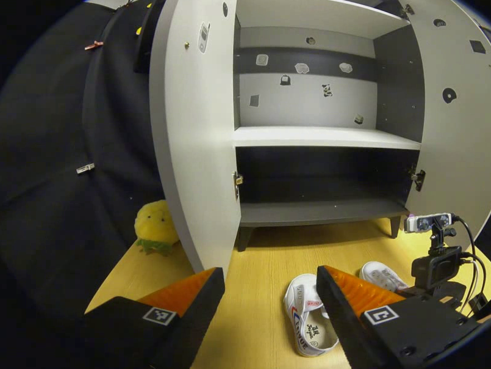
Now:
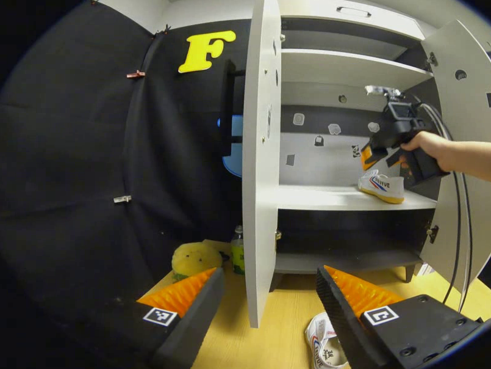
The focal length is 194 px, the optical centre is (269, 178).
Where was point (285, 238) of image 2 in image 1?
[250, 184]
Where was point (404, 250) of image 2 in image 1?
[387, 199]
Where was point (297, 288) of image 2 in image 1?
[272, 245]
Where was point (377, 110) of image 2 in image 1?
[350, 52]
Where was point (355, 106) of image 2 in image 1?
[325, 47]
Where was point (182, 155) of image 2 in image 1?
[141, 112]
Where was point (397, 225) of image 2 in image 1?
[377, 169]
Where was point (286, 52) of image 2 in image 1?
out of view
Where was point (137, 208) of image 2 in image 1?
[102, 176]
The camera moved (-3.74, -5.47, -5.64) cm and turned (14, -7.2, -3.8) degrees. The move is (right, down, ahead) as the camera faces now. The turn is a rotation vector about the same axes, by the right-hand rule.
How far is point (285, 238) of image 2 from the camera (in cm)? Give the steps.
Match in image 1: (250, 184)
Lens distortion: too large to triangulate
Estimated depth ≈ 61.6 cm
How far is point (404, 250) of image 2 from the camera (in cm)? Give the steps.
Match in image 1: (387, 199)
Lens distortion: too large to triangulate
Estimated depth ≈ 46.8 cm
